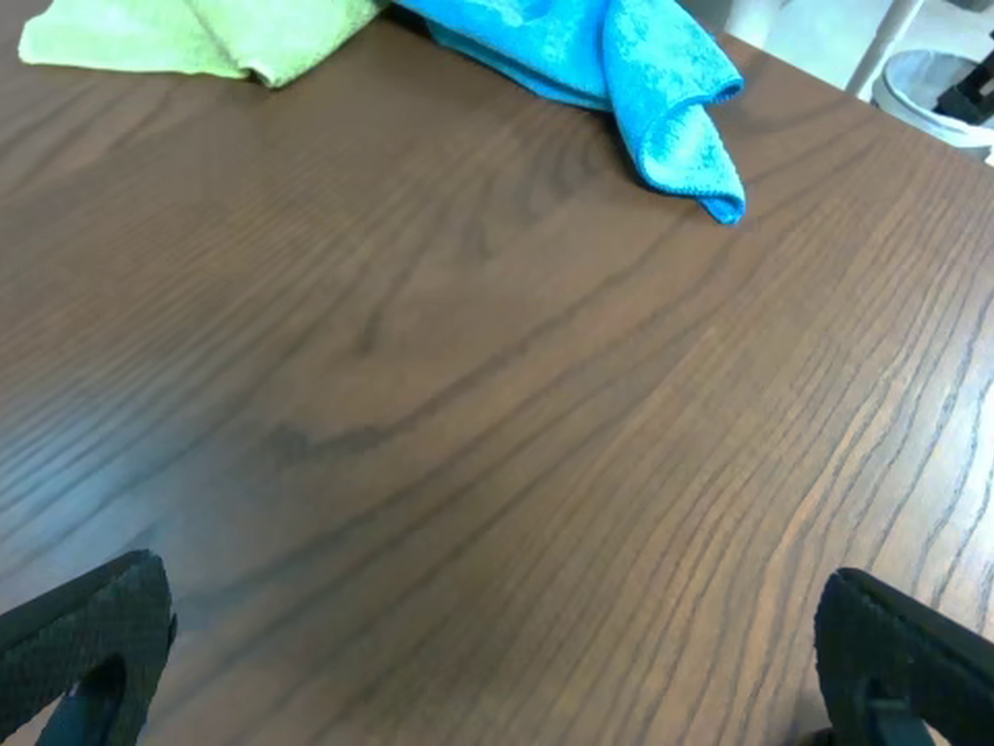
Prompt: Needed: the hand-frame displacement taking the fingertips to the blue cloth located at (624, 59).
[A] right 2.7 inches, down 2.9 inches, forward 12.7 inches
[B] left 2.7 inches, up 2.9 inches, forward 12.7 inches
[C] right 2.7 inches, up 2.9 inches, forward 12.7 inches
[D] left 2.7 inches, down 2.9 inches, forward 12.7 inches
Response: [C] right 2.7 inches, up 2.9 inches, forward 12.7 inches

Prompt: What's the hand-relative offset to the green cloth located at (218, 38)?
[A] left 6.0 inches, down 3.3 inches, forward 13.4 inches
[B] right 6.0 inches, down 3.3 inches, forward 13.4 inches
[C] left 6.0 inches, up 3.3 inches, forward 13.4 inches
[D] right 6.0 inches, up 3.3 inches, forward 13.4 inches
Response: [C] left 6.0 inches, up 3.3 inches, forward 13.4 inches

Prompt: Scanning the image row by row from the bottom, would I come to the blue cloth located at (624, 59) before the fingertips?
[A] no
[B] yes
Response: [A] no

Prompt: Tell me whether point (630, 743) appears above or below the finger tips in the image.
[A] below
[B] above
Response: [A] below

